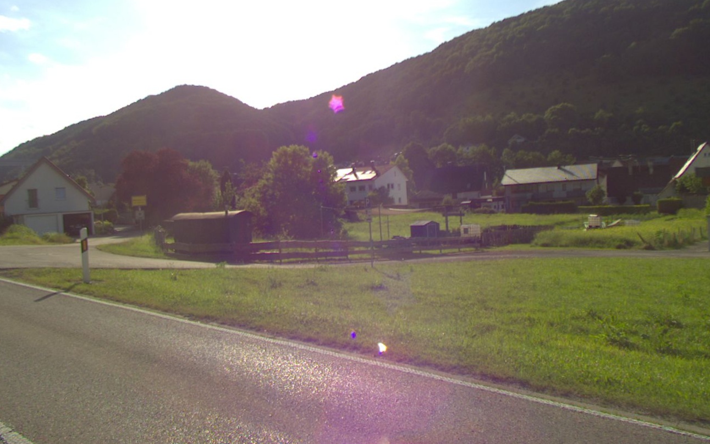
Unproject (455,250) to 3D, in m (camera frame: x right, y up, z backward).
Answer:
(6.42, -1.77, -35.89)

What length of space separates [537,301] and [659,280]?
6.79 metres

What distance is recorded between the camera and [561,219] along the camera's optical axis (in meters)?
65.5

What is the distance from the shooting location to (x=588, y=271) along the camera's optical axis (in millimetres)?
19729

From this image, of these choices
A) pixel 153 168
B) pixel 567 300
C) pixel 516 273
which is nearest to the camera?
pixel 567 300

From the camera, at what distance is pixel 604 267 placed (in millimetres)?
21441

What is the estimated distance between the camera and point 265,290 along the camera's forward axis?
13.5 meters

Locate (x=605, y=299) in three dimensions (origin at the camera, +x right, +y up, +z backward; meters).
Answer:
(5.06, -1.53, -11.55)

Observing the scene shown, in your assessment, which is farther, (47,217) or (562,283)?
(47,217)

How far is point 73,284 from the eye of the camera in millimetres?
10692

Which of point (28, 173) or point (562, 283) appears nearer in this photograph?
point (562, 283)

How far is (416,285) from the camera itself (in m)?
14.5

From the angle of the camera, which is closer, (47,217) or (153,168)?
(47,217)

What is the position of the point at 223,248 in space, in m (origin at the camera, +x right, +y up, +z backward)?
(-5.71, -1.14, -23.44)

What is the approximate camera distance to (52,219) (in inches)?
1961

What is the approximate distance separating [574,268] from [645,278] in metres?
4.48

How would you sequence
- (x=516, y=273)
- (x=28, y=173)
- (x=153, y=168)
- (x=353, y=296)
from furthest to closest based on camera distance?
(x=153, y=168), (x=28, y=173), (x=516, y=273), (x=353, y=296)

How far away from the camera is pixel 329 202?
51340 mm

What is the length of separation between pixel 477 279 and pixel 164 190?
52.7 metres

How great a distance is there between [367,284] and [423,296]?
2002mm

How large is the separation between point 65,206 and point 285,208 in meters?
27.2

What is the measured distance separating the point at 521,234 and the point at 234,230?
27.8 m

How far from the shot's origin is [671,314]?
914 cm
